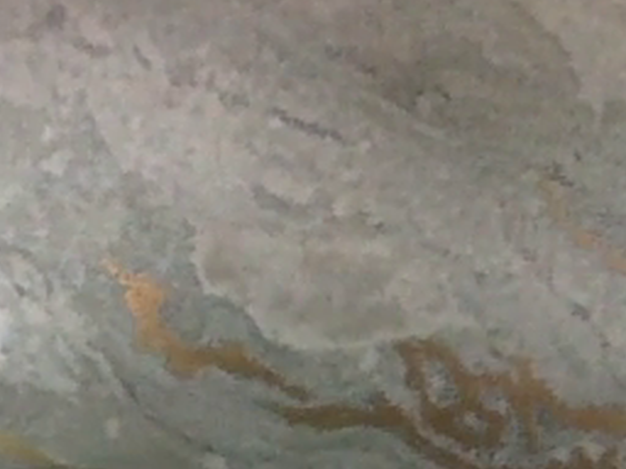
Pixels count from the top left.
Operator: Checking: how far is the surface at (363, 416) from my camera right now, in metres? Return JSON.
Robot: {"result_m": 0.090}
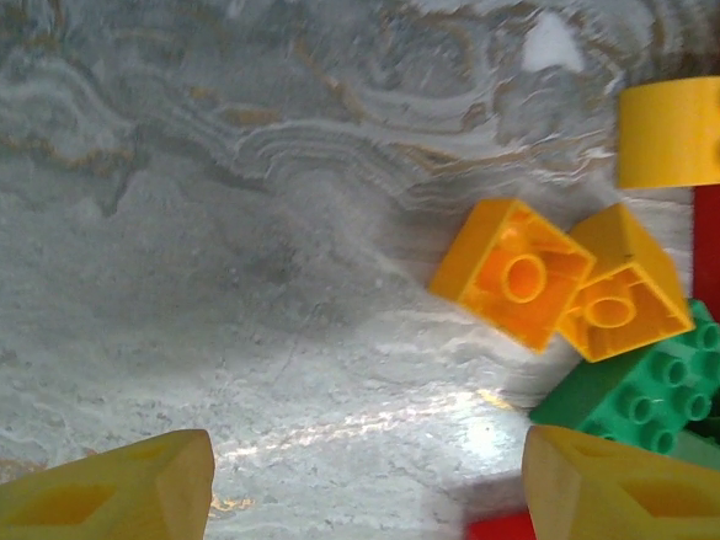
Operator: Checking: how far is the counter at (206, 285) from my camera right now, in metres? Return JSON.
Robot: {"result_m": 0.127}
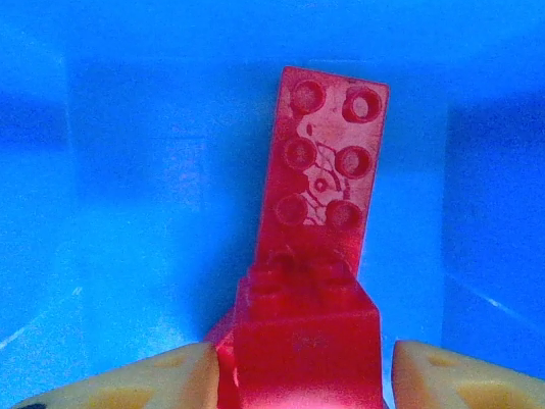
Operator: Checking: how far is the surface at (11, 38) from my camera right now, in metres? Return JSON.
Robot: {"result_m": 0.107}
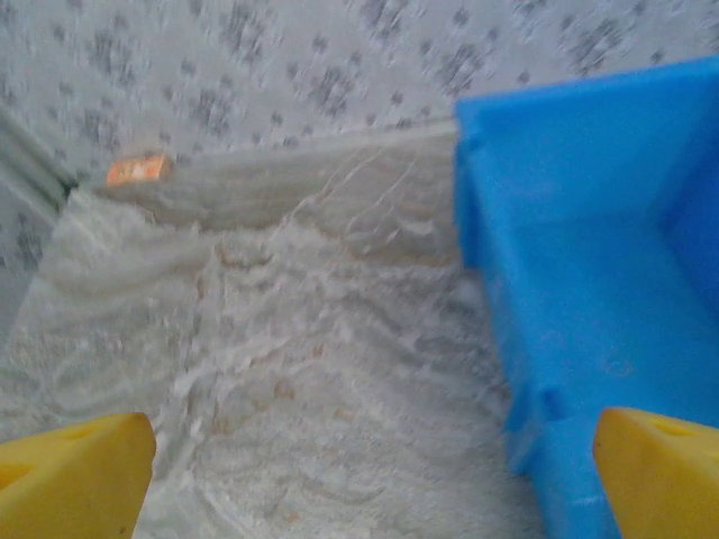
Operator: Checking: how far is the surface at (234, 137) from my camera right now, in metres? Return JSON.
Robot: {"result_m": 0.437}
